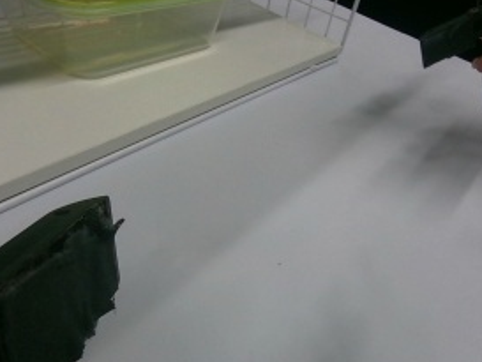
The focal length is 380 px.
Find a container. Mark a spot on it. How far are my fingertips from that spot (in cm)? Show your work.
Where the fingertips would meet: at (301, 225), depth ≈ 11.4 cm
Container: at (124, 22), depth ≈ 23.6 cm
Ahead = object depth − fingertip depth = 23.6 − 11.4 = 12.2 cm
Right of the fingertips ≈ -9.9 cm
Down from the fingertips ≈ -11.7 cm
Straight-line distance = √(ahead² + right² + down²) = √(12.2² + (-9.9)² + (-11.7)²) = 19.6 cm
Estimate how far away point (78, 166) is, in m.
0.20
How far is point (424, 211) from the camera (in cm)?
24.7
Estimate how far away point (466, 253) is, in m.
0.23
